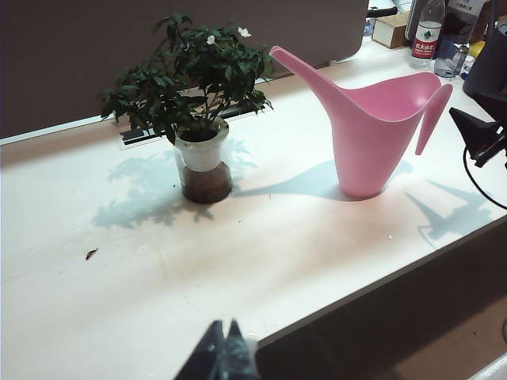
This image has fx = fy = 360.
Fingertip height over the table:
39 centimeters
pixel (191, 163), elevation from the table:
9 centimeters
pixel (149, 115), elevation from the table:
23 centimeters
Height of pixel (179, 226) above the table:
0 centimeters
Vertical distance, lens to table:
49 centimeters
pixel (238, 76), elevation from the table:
27 centimeters
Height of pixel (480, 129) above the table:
19 centimeters
